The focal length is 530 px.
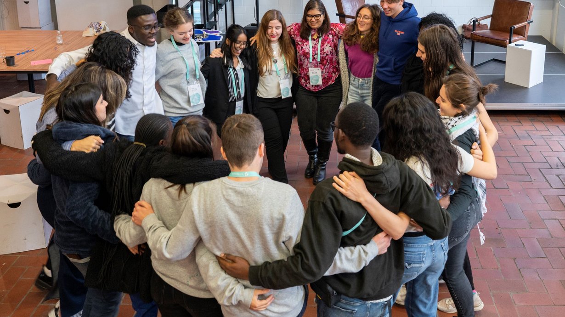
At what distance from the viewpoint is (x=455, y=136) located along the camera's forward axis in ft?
8.00

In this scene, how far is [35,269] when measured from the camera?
11.6 ft

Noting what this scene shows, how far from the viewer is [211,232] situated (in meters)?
1.81

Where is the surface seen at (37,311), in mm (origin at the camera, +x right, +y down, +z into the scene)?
(-1444, 903, 3137)

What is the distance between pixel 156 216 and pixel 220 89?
2125mm

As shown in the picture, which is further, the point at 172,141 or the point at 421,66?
the point at 421,66

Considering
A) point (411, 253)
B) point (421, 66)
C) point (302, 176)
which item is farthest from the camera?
point (302, 176)

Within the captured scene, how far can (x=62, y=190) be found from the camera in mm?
2291

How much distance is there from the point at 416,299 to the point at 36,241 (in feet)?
8.78

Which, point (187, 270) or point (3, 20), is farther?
point (3, 20)

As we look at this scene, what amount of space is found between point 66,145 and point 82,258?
1.72 feet

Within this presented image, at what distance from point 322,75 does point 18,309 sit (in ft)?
8.73

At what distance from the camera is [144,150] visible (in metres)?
2.15

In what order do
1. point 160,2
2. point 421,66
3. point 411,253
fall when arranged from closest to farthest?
point 411,253 < point 421,66 < point 160,2

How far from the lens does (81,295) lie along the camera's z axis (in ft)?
9.39

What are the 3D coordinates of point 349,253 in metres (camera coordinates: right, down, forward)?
(0.24, 0.34, 1.92)

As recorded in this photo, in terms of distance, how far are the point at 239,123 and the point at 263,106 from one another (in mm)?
2476

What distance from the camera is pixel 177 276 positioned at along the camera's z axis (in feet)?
6.62

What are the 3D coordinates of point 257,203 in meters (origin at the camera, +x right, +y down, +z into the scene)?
(-0.08, 0.15, 1.73)

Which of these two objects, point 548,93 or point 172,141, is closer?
point 172,141

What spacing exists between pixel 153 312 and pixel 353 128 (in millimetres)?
1357

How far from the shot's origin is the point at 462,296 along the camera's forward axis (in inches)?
104

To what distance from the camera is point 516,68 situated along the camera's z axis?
274 inches
